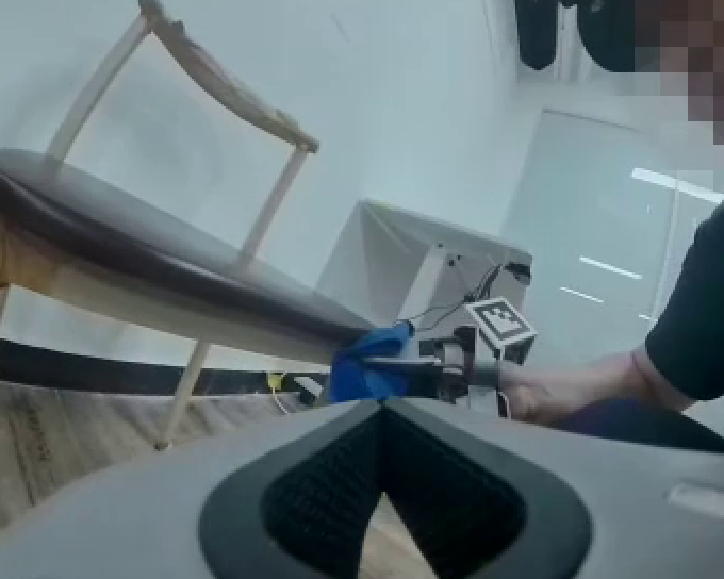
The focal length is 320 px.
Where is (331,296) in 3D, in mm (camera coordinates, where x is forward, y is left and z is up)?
(1207, 116, -29)

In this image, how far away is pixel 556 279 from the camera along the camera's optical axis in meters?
1.915

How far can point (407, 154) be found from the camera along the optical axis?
126.4cm

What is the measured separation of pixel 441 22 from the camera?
109.2 cm

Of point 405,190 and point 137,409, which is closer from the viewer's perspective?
point 137,409

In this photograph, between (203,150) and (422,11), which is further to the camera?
(422,11)

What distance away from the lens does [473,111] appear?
5.466ft

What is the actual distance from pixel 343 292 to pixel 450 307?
0.419m

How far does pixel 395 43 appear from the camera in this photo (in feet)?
3.039

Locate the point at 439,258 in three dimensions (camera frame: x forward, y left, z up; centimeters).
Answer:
(108.2, -26.9, 10.4)

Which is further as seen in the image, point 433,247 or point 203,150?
point 433,247

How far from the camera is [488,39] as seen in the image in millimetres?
1542

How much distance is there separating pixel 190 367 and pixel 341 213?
0.694 m

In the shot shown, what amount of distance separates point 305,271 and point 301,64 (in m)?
0.616

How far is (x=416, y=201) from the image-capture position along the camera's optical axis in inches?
57.49

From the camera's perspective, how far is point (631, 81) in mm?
1832

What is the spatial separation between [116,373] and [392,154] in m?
1.130
